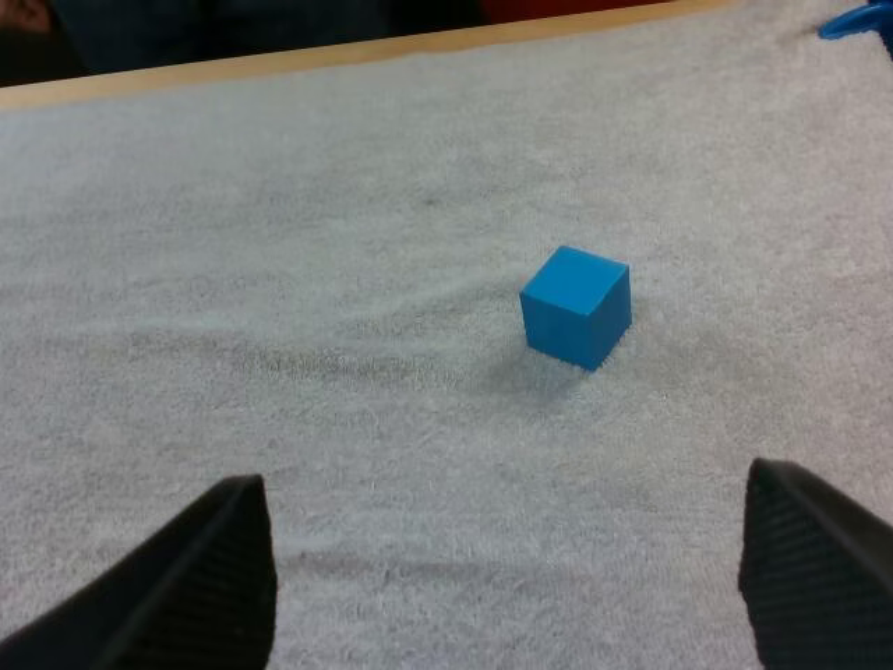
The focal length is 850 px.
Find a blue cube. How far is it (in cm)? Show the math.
Location: (575, 306)
Opposite edges: (557, 358), (595, 254)
Span in the image = √((595 - 557)² + (358 - 254)²) = 111 px
Physical span ≈ 5.6 cm
Depth = focal length × physical span / span in the image = 850 × 5.6 / 111 = 42.9 cm
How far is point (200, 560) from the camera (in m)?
0.09
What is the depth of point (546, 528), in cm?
37.5
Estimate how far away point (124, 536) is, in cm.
41.5
